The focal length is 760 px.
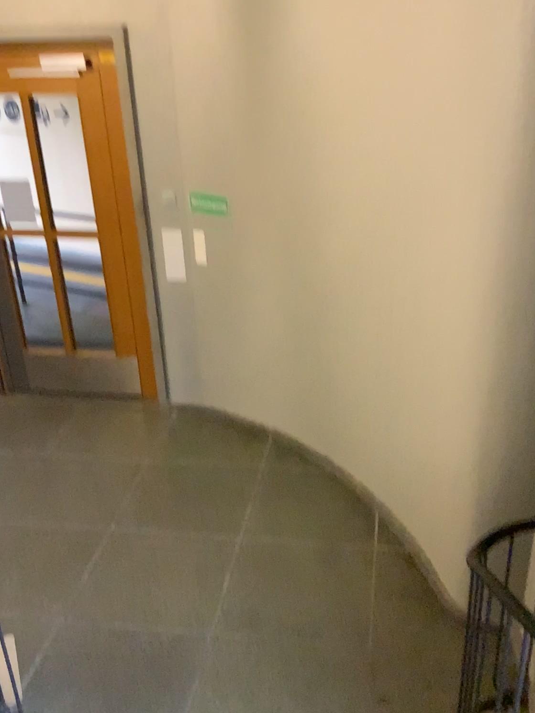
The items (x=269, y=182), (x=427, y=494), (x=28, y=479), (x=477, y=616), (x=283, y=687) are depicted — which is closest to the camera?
(x=477, y=616)

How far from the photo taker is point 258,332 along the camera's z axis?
187 inches

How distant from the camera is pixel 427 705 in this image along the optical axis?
309cm

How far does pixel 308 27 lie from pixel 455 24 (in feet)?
3.64

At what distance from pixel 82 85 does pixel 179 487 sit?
2500mm

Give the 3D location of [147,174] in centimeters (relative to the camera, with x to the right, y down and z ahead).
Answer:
(-73, -111, 470)

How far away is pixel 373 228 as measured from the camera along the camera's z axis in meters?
3.66

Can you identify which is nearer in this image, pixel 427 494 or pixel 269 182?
pixel 427 494

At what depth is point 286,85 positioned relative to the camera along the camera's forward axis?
3.94 metres

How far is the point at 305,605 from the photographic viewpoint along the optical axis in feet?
12.0

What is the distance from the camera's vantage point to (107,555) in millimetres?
4028

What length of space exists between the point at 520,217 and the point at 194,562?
2395 mm

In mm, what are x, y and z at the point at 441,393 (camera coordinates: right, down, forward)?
(770, 165, 3352)

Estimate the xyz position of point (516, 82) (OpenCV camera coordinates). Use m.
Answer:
(0.82, -0.91, 2.51)

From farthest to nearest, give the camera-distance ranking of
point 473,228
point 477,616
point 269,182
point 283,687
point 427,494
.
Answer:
point 269,182 > point 427,494 > point 283,687 > point 473,228 > point 477,616

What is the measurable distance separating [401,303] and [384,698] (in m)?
1.73

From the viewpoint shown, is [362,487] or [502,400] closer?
[502,400]

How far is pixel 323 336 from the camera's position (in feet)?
14.2

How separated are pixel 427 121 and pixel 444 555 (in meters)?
1.93

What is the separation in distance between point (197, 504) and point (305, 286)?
140 centimetres

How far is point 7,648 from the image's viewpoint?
301 cm

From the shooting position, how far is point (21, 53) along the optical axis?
4602mm
